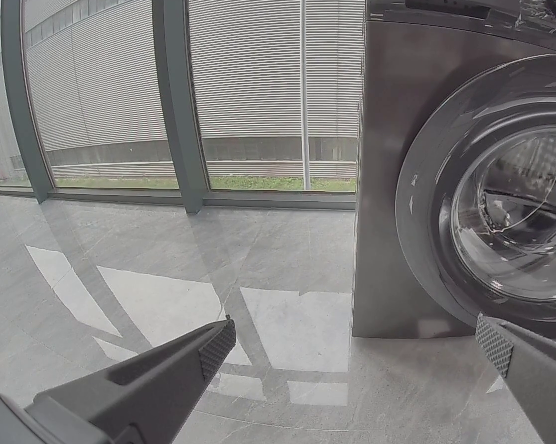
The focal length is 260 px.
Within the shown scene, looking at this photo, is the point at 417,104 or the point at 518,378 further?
the point at 417,104

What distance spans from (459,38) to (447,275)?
1.329 feet

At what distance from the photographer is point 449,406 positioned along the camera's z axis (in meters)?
0.441

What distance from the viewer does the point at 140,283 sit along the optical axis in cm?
94.6

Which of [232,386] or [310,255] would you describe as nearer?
[232,386]

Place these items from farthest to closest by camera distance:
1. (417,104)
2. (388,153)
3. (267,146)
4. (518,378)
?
(267,146) > (388,153) > (417,104) > (518,378)

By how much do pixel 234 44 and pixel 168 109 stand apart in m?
0.394

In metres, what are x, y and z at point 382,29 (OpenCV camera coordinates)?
(0.123, -0.252, 0.262)

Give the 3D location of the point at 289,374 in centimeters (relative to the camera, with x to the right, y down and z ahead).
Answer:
(1.1, 37.6, 60.8)

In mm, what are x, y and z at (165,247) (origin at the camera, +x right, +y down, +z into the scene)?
(-484, 111, 1124)

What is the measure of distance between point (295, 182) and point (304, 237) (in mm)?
331

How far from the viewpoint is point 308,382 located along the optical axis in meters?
0.581

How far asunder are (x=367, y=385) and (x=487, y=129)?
600 millimetres

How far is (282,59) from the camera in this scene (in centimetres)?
96.6

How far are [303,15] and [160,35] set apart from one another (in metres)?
0.587

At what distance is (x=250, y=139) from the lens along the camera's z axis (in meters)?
1.210

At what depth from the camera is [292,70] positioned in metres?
0.981

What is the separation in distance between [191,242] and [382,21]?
3.495 ft

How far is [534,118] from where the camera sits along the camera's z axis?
237 millimetres

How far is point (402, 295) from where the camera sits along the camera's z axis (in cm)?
50.9

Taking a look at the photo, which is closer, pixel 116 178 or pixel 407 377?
pixel 407 377

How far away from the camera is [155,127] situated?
1277 mm

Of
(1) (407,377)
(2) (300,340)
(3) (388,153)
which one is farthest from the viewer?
(2) (300,340)
